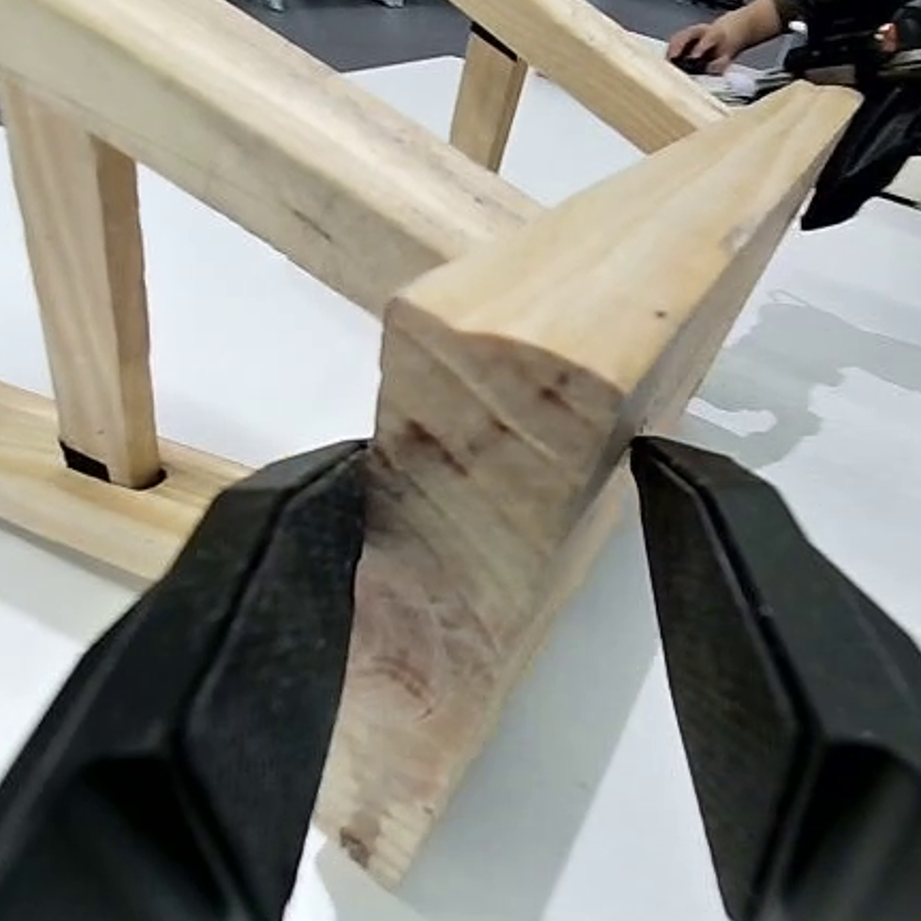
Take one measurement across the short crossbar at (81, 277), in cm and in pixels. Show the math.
Physical span ≈ 2.7 cm
Opposite edges: (35, 285), (145, 266)
Apparent span = sqrt((145 - 35)^2 + (285 - 266)^2) = 112 px
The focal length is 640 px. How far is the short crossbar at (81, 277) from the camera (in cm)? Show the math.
Depth = focal length * physical span / apparent span = 640 * 2.7 / 112 = 15.4 cm
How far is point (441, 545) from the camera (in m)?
0.091
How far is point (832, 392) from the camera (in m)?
0.373
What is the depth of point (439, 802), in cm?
12.1
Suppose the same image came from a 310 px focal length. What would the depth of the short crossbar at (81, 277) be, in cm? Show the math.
Depth = focal length * physical span / apparent span = 310 * 2.7 / 112 = 7.5 cm
